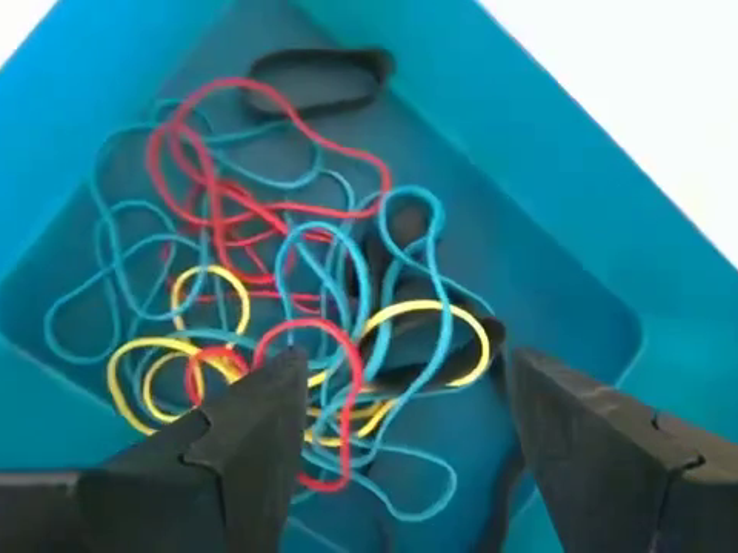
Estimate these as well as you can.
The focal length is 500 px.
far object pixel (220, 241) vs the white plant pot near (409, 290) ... not in frame
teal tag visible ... no
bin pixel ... (700, 329)
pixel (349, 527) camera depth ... 21.1 cm
